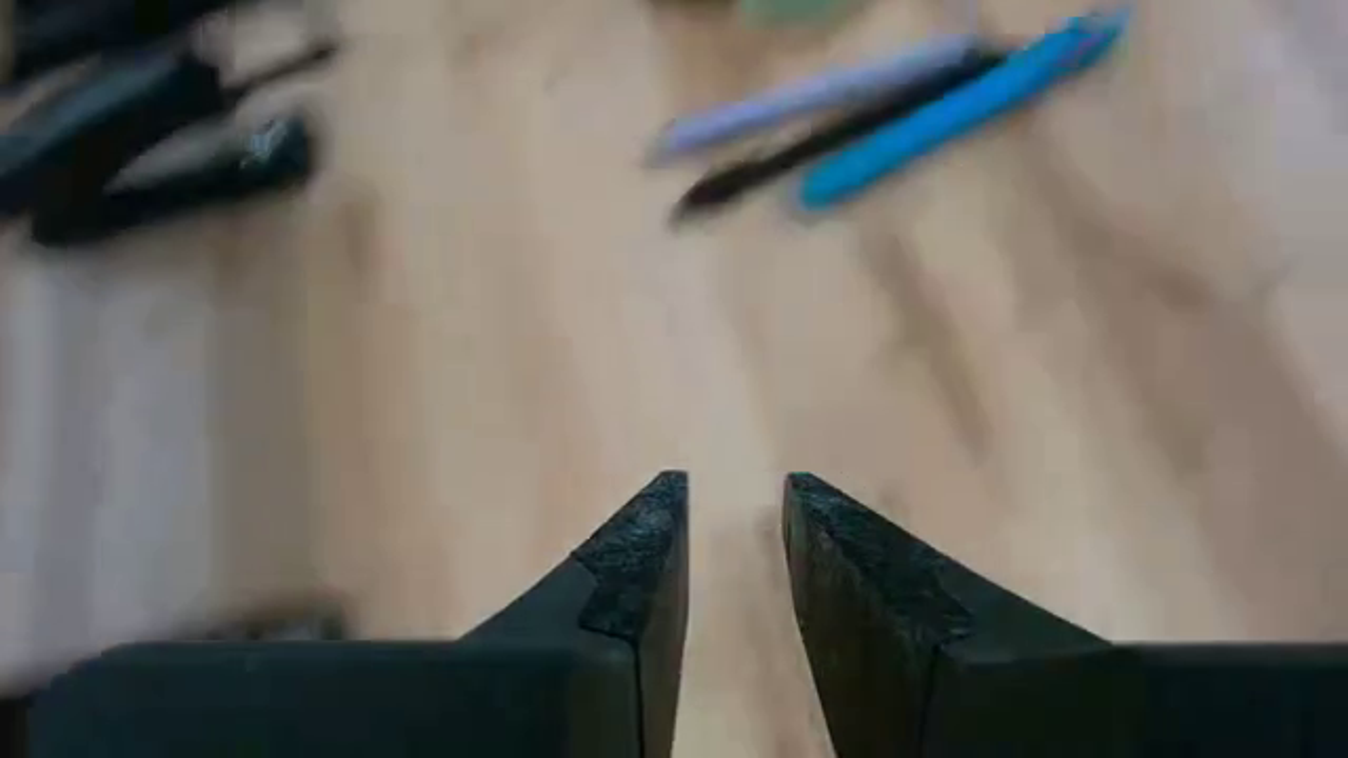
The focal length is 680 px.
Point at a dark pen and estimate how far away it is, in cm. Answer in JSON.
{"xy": [750, 171], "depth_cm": 27.0}
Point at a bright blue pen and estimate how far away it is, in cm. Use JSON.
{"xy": [1068, 49], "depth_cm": 25.0}
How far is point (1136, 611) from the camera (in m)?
0.203
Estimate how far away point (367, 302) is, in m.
0.288
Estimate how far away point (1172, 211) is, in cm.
23.5
